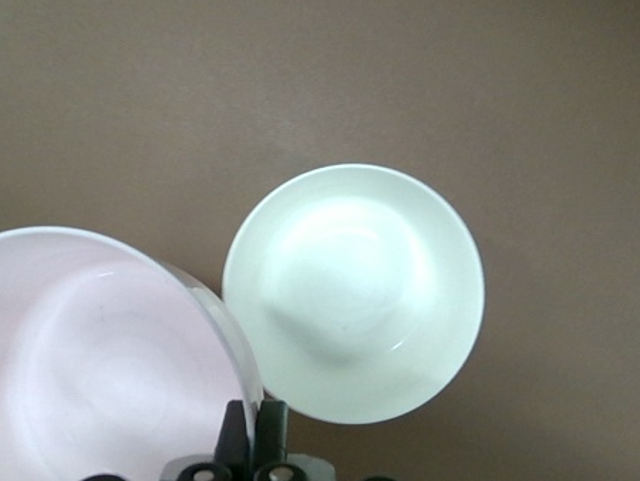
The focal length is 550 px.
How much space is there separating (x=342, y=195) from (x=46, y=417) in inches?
6.32

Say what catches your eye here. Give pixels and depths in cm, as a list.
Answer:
- pink bowl (46, 376): 19.2 cm
- white bowl (353, 293): 28.4 cm

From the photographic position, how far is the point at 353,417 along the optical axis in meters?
0.264

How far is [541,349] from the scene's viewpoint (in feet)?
0.976

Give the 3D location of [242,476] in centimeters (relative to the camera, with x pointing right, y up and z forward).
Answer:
(-1.8, -5.5, 12.8)

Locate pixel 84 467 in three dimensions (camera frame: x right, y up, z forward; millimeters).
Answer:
(-83, -80, 192)

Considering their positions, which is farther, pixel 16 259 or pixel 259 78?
pixel 259 78

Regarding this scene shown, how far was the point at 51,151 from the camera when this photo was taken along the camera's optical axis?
0.291 meters

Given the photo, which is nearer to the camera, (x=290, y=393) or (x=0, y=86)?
(x=290, y=393)

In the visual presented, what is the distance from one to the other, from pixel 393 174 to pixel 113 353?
141 mm

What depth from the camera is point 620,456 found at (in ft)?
0.984

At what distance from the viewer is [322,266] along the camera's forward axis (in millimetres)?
283

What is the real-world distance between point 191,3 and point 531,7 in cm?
18.2

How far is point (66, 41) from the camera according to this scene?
11.43 inches

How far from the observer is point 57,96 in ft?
0.954

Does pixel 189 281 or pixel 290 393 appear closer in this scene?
pixel 189 281

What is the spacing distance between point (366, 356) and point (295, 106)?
0.136 m

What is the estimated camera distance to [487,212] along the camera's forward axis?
0.970 ft
